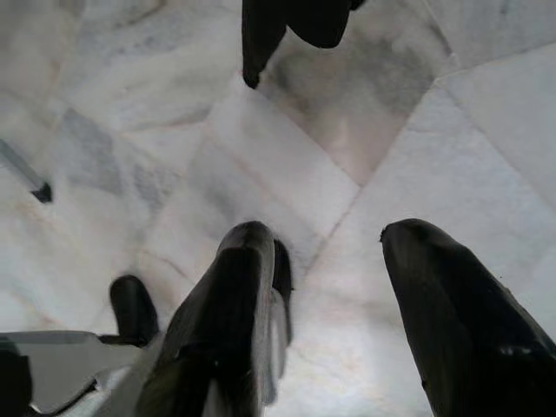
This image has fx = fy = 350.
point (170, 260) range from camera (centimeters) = 66.0
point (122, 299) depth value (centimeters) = 63.6
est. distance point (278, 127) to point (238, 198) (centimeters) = 15.3
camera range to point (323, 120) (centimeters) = 65.3
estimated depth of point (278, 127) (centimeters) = 65.7
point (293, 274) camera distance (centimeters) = 64.4
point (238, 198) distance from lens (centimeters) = 65.5
